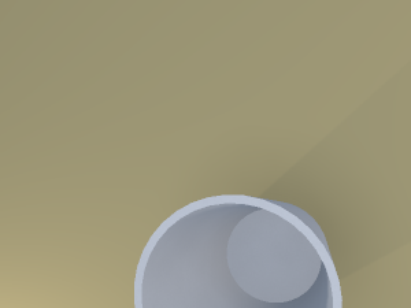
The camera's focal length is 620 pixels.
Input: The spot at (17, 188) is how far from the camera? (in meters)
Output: 0.343 m
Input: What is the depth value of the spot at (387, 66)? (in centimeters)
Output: 29.0 cm
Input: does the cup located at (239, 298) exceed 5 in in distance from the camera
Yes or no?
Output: Yes
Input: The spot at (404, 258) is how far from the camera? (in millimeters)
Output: 289 mm
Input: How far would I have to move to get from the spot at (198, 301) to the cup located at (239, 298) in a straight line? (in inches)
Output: 1.4 in
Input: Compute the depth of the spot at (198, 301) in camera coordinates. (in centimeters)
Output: 26.7 cm
